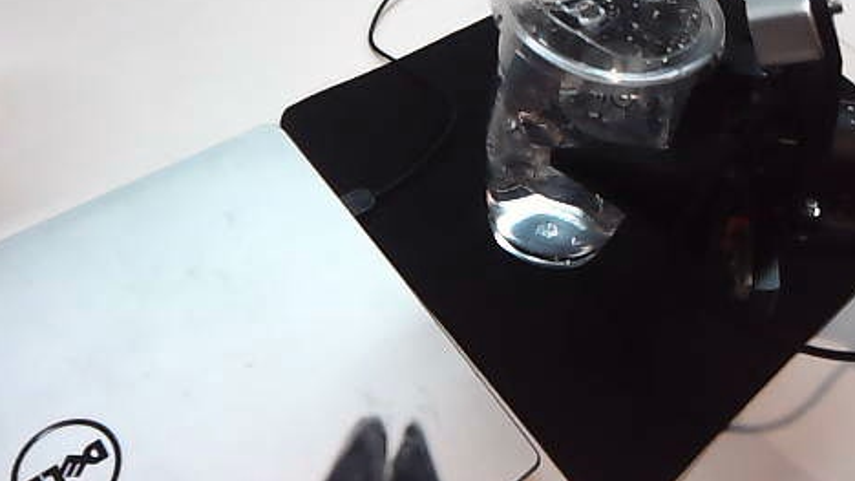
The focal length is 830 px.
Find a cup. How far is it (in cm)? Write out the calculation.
Location: (609, 35)
Opposite edges: (495, 102), (680, 111)
Size in the image = sqrt((680 - 495)^2 + (111 - 102)^2) = 185 px
Real size ≈ 7.9 cm
Distance = focal length * real size / size in the image = 830 * 7.9 / 185 = 35.4 cm
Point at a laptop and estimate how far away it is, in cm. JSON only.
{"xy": [147, 374], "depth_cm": 36.7}
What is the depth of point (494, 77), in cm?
54.3
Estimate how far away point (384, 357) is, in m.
0.392
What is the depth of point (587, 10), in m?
0.339
